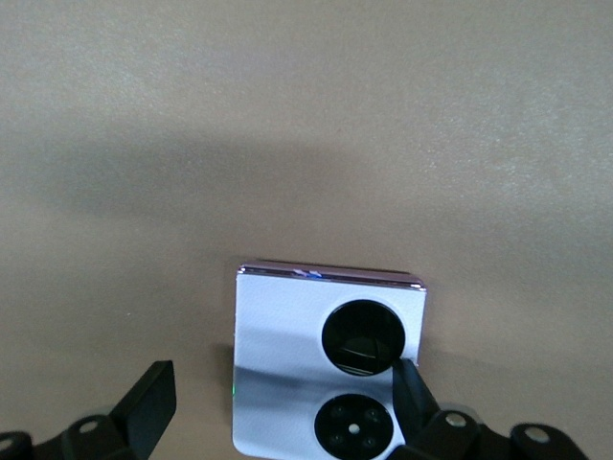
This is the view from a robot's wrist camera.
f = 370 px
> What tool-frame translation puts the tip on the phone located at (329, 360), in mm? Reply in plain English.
Reaching the phone located at (329, 360) means the fingers travel 18 mm right, 12 mm up and 19 mm back.
